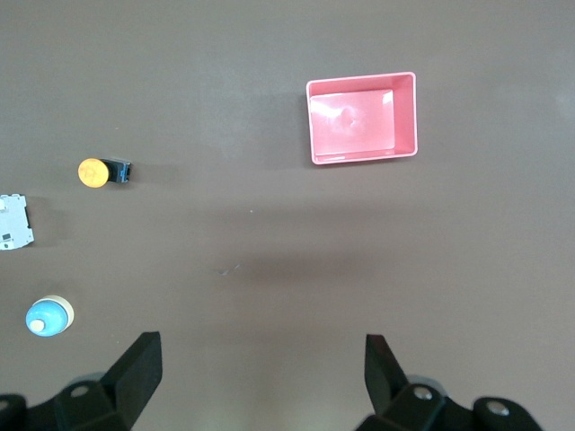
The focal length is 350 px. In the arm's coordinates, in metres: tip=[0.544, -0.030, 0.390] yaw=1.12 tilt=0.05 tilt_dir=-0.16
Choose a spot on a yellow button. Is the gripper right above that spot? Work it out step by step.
Yellow button: at (92, 170)
Going straight down, the gripper lands at: (277, 214)
Error right in the picture: about -0.242 m
Error up in the picture: about 0.075 m
Picture right, in the arm's axes = (cos(yaw), sin(yaw)) = (cos(1.12), sin(1.12)) = (0.436, 0.900)
Picture up, in the arm's axes = (-sin(yaw), cos(yaw)) = (-0.900, 0.436)
Move = error right * picture right + error up * picture up = -0.242 * (0.436, 0.900) + 0.075 * (-0.900, 0.436) = (-0.173, -0.185) m
Goal = tip + move = (0.544, -0.030) + (-0.173, -0.185) = (0.371, -0.215) m
Distance to move = sqrt((-0.173)^2 + (-0.185)^2) = 0.253 m
Lined up (within 0.02 m)? 0.253 >= 0.02, so no
